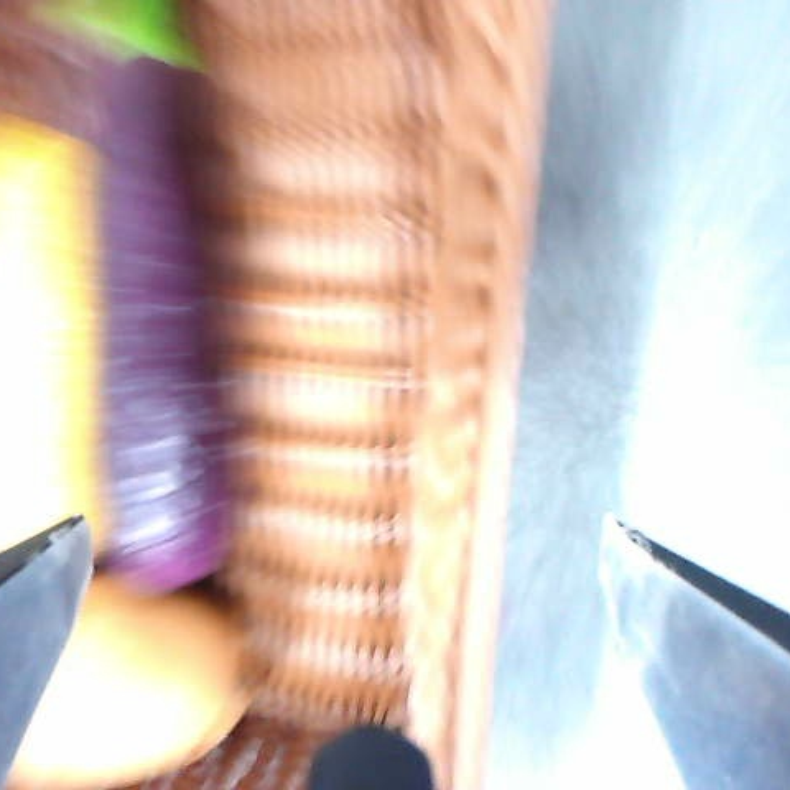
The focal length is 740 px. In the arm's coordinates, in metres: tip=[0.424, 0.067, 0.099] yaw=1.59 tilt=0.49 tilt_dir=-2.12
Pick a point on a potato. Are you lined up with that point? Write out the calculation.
Potato: at (135, 692)
Where the gripper would land: (472, 459)
Error right in the picture ≈ -0.012 m
Error up in the picture ≈ -0.010 m
Picture right, in the arm's axes = (cos(yaw), sin(yaw)) = (cos(1.59), sin(1.59)) = (-0.019, 1.000)
Picture up, in the arm's axes = (-sin(yaw), cos(yaw)) = (-1.000, -0.019)
Move = error right · picture right + error up · picture up = -0.012 · (-0.019, 1.000) + (-0.010) · (-1.000, -0.019) = (0.010, -0.012) m
New position = tip + move = (0.424, 0.067) + (0.010, -0.012) = (0.434, 0.055) m
Distance to move = √(0.010² + (-0.012)²) = 0.016 m
Lined up (within 0.02 m)? 0.016 < 0.02, so yes
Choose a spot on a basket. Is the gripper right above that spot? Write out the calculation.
Basket: at (349, 412)
Where the gripper would land: (472, 459)
Error right in the picture ≈ -0.036 m
Error up in the picture ≈ 0.012 m
Picture right, in the arm's axes = (cos(yaw), sin(yaw)) = (cos(1.59), sin(1.59)) = (-0.019, 1.000)
Picture up, in the arm's axes = (-sin(yaw), cos(yaw)) = (-1.000, -0.019)
Move = error right · picture right + error up · picture up = -0.036 · (-0.019, 1.000) + 0.012 · (-1.000, -0.019) = (-0.011, -0.036) m
New position = tip + move = (0.424, 0.067) + (-0.011, -0.036) = (0.413, 0.031) m
Distance to move = √((-0.011)² + (-0.036)²) = 0.038 m
Lined up (within 0.02 m)? 0.038 ≥ 0.02, so no
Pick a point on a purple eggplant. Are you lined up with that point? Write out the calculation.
Purple eggplant: at (160, 329)
Where the gripper would land: (472, 459)
Error right in the picture ≈ -0.071 m
Error up in the picture ≈ 0.034 m
Picture right, in the arm's axes = (cos(yaw), sin(yaw)) = (cos(1.59), sin(1.59)) = (-0.019, 1.000)
Picture up, in the arm's axes = (-sin(yaw), cos(yaw)) = (-1.000, -0.019)
Move = error right · picture right + error up · picture up = -0.071 · (-0.019, 1.000) + 0.034 · (-1.000, -0.019) = (-0.033, -0.072) m
New position = tip + move = (0.424, 0.067) + (-0.033, -0.072) = (0.391, -0.005) m
Distance to move = √((-0.033)² + (-0.072)²) = 0.079 m
Lined up (within 0.02 m)? 0.079 ≥ 0.02, so no
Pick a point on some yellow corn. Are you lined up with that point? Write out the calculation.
Yellow corn: at (12, 329)
Where the gripper would land: (472, 459)
Error right in the picture ≈ -0.118 m
Error up in the picture ≈ 0.033 m
Picture right, in the arm's axes = (cos(yaw), sin(yaw)) = (cos(1.59), sin(1.59)) = (-0.019, 1.000)
Picture up, in the arm's axes = (-sin(yaw), cos(yaw)) = (-1.000, -0.019)
Move = error right · picture right + error up · picture up = -0.118 · (-0.019, 1.000) + 0.033 · (-1.000, -0.019) = (-0.031, -0.119) m
New position = tip + move = (0.424, 0.067) + (-0.031, -0.119) = (0.393, -0.052) m
Distance to move = √((-0.031)² + (-0.119)²) = 0.123 m
Lined up (within 0.02 m)? 0.123 ≥ 0.02, so no
